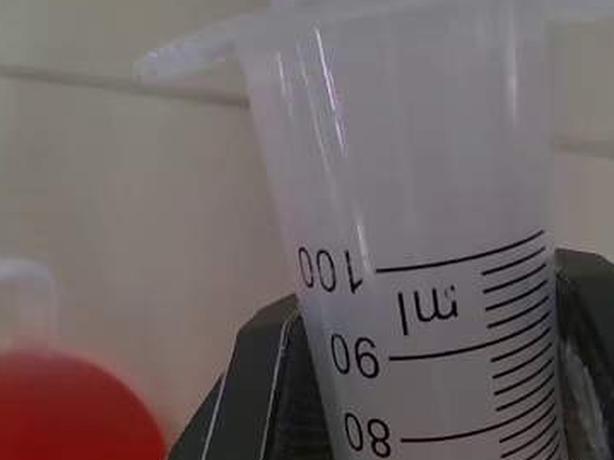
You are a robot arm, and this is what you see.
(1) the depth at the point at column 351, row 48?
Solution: approx. 2.7 in
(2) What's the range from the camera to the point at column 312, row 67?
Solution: approx. 2.8 in
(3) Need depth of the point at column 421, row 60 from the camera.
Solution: approx. 2.7 in
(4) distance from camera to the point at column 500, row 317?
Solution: approx. 2.8 in
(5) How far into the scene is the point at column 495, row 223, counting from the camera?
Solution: approx. 2.8 in
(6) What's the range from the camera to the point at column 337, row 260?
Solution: approx. 2.9 in
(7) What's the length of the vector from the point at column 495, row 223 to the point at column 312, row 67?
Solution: approx. 1.0 in
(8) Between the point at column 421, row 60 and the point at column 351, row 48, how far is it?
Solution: approx. 0.3 in
